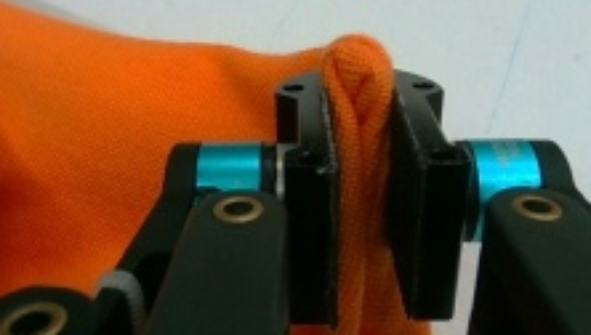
Compared with the spot at <131, 312>, the orange polo shirt at <78, 126> is farther from the lens by 9.0 centimetres.
The distance between the camera and the spot at <464, 163> comes out to 8.5 centimetres.
Out of the spot at <336, 176> and the spot at <105, 49>, closest to the camera is the spot at <336, 176>.
